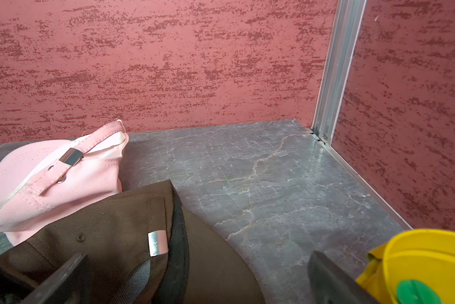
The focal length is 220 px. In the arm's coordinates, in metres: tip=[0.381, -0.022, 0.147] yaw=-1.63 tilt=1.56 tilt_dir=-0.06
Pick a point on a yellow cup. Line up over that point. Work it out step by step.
Yellow cup: at (448, 272)
Spot straight below the gripper: below the picture
Error right in the picture ≈ 0.135 m
Error up in the picture ≈ 0.018 m
Picture right, in the arm's axes = (cos(yaw), sin(yaw)) = (cos(-1.63), sin(-1.63)) = (-0.059, -0.998)
Picture up, in the arm's axes = (-sin(yaw), cos(yaw)) = (0.998, -0.059)
Move = error right × picture right + error up × picture up = 0.135 × (-0.059, -0.998) + 0.018 × (0.998, -0.059) = (0.010, -0.136) m
New position = tip + move = (0.381, -0.022) + (0.010, -0.136) = (0.391, -0.158) m
Length of the move = √(0.010² + (-0.136)²) = 0.136 m
Lined up to begin with (within 0.02 m)? 0.136 ≥ 0.02, so no
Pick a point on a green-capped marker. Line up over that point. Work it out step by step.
Green-capped marker: at (421, 302)
Spot straight below the gripper: below the picture
Error right in the picture ≈ 0.093 m
Error up in the picture ≈ -0.005 m (measured in the arm's xy plane; from this camera angle, the point appears above the landing spot)
Picture right, in the arm's axes = (cos(yaw), sin(yaw)) = (cos(-1.63), sin(-1.63)) = (-0.059, -0.998)
Picture up, in the arm's axes = (-sin(yaw), cos(yaw)) = (0.998, -0.059)
Move = error right × picture right + error up × picture up = 0.093 × (-0.059, -0.998) + (-0.005) × (0.998, -0.059) = (-0.010, -0.093) m
New position = tip + move = (0.381, -0.022) + (-0.010, -0.093) = (0.371, -0.115) m
Length of the move = √((-0.010)² + (-0.093)²) = 0.094 m
Lined up to begin with (within 0.02 m)? 0.094 ≥ 0.02, so no
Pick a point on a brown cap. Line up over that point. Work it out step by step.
Brown cap: at (125, 247)
Spot straight below the gripper: below the picture
Error right in the picture ≈ -0.080 m
Error up in the picture ≈ 0.087 m
Picture right, in the arm's axes = (cos(yaw), sin(yaw)) = (cos(-1.63), sin(-1.63)) = (-0.059, -0.998)
Picture up, in the arm's axes = (-sin(yaw), cos(yaw)) = (0.998, -0.059)
Move = error right × picture right + error up × picture up = -0.080 × (-0.059, -0.998) + 0.087 × (0.998, -0.059) = (0.092, 0.075) m
New position = tip + move = (0.381, -0.022) + (0.092, 0.075) = (0.473, 0.053) m
Length of the move = √(0.092² + 0.075²) = 0.119 m
Lined up to begin with (within 0.02 m)? 0.119 ≥ 0.02, so no
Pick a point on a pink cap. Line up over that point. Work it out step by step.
Pink cap: at (57, 183)
Spot straight below the gripper: below the picture
Error right in the picture ≈ -0.157 m
Error up in the picture ≈ 0.129 m
Picture right, in the arm's axes = (cos(yaw), sin(yaw)) = (cos(-1.63), sin(-1.63)) = (-0.059, -0.998)
Picture up, in the arm's axes = (-sin(yaw), cos(yaw)) = (0.998, -0.059)
Move = error right × picture right + error up × picture up = -0.157 × (-0.059, -0.998) + 0.129 × (0.998, -0.059) = (0.138, 0.149) m
New position = tip + move = (0.381, -0.022) + (0.138, 0.149) = (0.519, 0.127) m
Length of the move = √(0.138² + 0.149²) = 0.203 m
Lined up to begin with (within 0.02 m)? 0.203 ≥ 0.02, so no
